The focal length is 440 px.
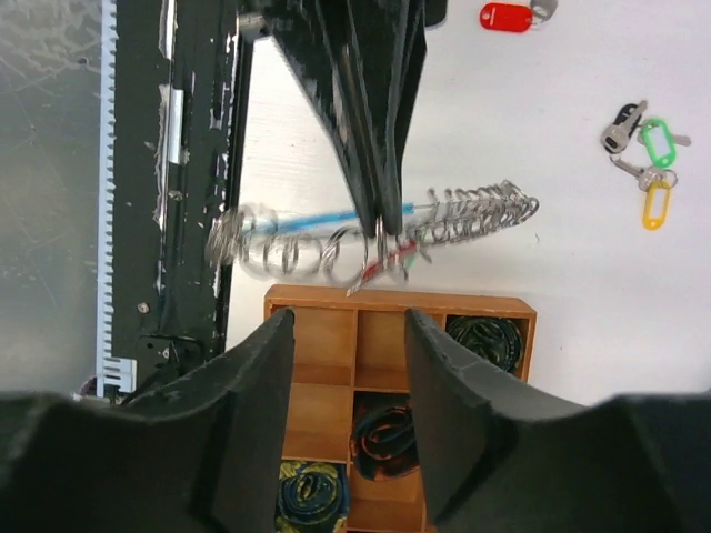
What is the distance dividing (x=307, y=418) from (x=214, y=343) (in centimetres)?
13.1

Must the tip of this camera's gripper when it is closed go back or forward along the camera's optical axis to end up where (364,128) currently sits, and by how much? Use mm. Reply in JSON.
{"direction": "back", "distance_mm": 18}

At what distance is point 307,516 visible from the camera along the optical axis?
458 millimetres

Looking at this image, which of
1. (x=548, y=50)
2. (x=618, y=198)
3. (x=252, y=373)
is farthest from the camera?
(x=618, y=198)

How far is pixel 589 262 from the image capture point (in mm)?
447

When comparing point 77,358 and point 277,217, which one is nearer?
point 277,217

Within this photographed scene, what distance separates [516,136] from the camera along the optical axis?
42.1cm

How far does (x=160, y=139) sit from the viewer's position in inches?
16.59

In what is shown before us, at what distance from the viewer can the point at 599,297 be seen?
0.455 meters

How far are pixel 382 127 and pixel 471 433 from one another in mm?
93

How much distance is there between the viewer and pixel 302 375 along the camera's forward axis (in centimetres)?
44.4

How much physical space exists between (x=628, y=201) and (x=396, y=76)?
0.408 m

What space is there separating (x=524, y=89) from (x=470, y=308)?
0.707 feet

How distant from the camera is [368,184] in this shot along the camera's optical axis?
14.4cm

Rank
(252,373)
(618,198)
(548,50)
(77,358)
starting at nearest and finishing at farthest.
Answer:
(252,373) < (548,50) < (618,198) < (77,358)

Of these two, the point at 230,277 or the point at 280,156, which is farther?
the point at 230,277

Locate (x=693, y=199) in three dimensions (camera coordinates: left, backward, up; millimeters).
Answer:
(-341, -432, 69)

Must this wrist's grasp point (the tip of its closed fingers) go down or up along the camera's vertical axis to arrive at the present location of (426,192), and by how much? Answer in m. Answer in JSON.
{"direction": "up", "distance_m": 0.092}

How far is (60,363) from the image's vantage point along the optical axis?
47.7 cm

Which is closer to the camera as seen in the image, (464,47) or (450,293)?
(464,47)

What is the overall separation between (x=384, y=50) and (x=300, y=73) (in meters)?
0.024

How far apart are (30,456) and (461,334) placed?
0.400 meters

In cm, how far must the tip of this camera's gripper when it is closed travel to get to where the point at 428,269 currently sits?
31.2

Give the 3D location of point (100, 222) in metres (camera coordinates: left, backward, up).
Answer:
(0.261, -0.441, 0.046)

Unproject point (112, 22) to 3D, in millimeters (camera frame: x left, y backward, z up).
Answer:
(226, -399, 228)

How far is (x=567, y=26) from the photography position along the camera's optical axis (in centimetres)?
39.9

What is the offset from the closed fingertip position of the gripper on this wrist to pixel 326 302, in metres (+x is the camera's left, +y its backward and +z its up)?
(0.026, -0.261, -0.016)
